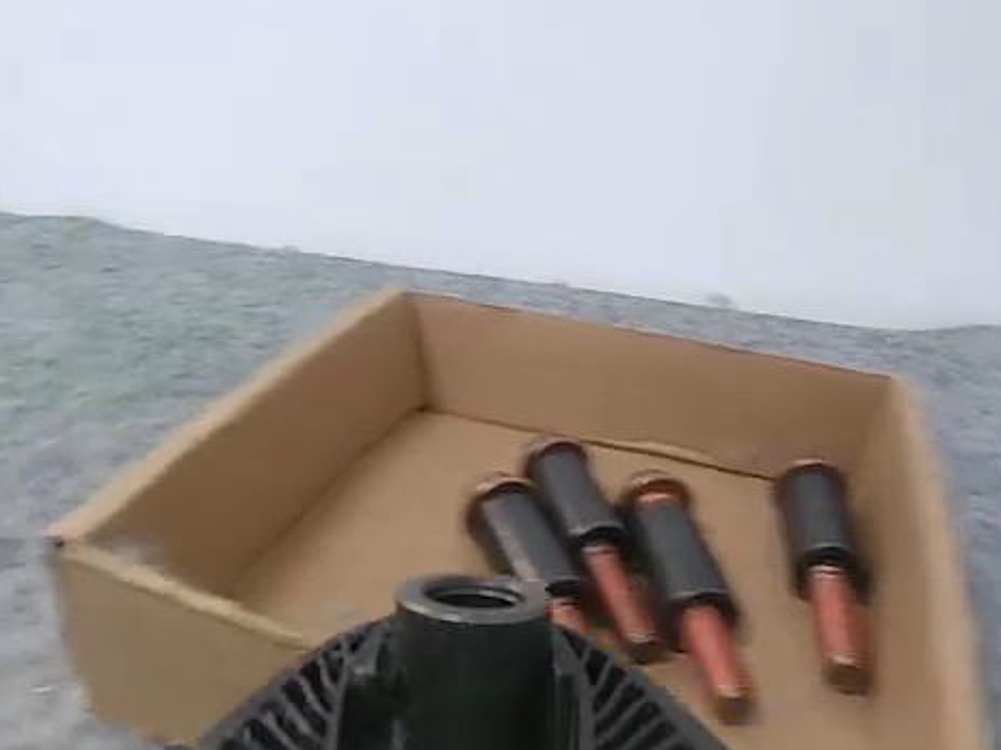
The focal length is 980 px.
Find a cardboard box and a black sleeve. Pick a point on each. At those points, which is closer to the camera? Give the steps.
Cardboard box: pixel (167, 640), depth ~ 16.8 cm
Black sleeve: pixel (463, 735), depth ~ 11.1 cm
Comparison: 11.1 < 16.8
Closer: black sleeve
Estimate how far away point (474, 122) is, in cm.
41.1
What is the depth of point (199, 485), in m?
0.205
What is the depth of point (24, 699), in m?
0.191
